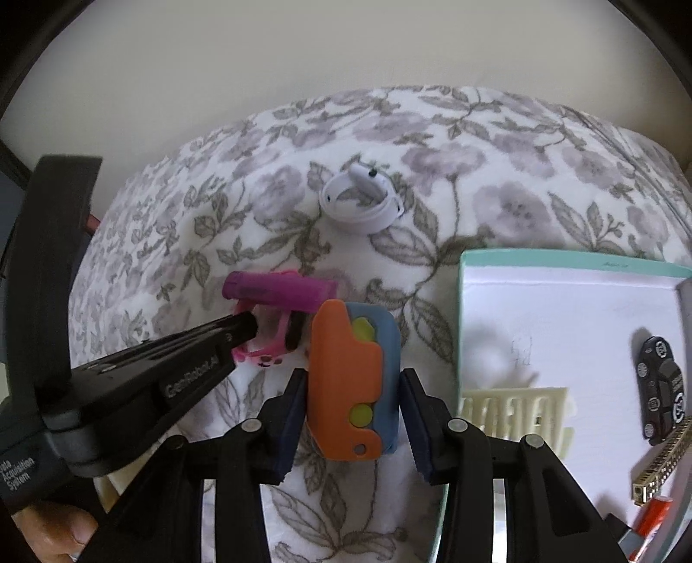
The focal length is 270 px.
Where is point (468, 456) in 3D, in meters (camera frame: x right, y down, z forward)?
(0.032, 0.042, 0.059)

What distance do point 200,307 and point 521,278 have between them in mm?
249

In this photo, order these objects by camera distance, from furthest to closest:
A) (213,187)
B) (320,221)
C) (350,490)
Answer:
(213,187)
(320,221)
(350,490)

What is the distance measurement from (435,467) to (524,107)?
0.341 meters

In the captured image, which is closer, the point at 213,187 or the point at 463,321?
the point at 463,321

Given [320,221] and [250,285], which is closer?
[250,285]

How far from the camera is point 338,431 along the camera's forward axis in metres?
0.097

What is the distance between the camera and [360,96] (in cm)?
26.0

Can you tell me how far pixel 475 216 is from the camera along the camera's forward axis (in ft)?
0.539

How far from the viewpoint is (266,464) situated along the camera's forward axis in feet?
0.207

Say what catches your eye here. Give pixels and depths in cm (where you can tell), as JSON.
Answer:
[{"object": "pink watch", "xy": [264, 351]}, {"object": "orange-and-blue toy", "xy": [352, 381], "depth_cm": 10.2}]

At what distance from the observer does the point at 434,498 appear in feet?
0.378

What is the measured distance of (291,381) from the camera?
0.344 feet

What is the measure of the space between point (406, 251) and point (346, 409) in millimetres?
112

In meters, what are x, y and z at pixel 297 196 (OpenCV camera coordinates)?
(-0.048, -0.096, 0.220)

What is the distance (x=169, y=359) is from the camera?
0.072 meters

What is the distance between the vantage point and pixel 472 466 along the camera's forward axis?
0.183ft

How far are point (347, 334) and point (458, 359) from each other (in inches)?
2.04
